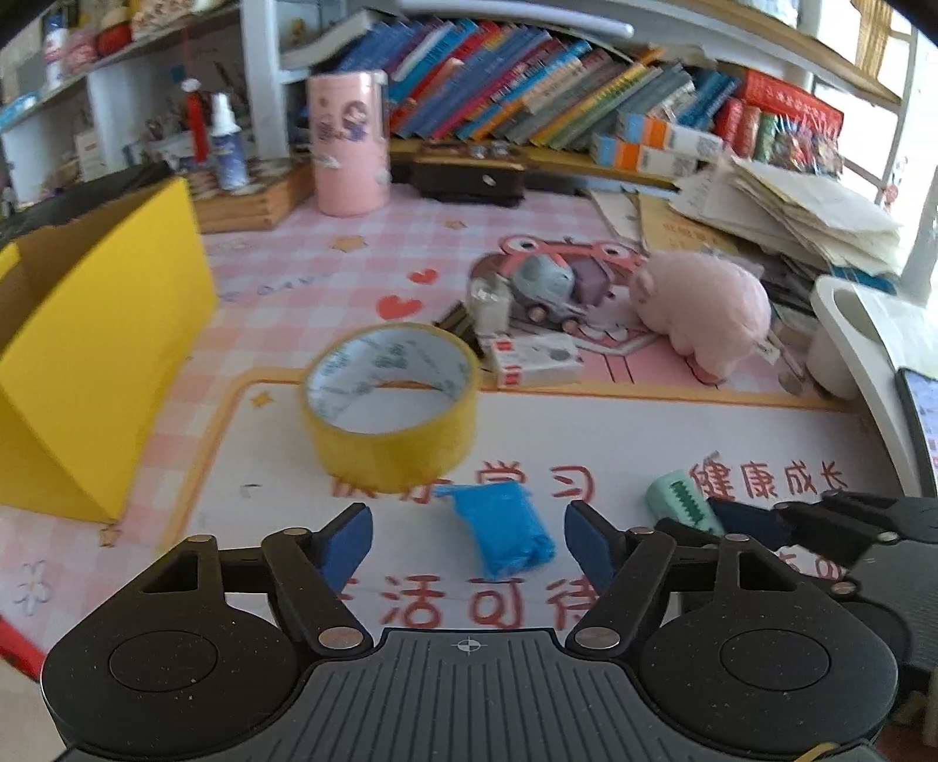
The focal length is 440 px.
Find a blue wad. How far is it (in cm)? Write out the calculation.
Position in the image: (507, 528)
Opposite edges: (472, 536), (530, 499)
Size in pixels = sqrt((530 - 472)^2 + (536 - 499)^2) = 69 px
Actual size: about 2.9 cm
Distance from the camera = focal length * actual size / size in pixels = 440 * 2.9 / 69 = 18.5 cm
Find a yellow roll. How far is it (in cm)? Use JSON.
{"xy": [390, 405], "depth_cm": 24.8}
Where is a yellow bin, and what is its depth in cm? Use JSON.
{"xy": [100, 352], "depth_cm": 17.0}
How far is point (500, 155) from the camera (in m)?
0.43
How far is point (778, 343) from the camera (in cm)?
30.9
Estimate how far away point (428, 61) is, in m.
0.45
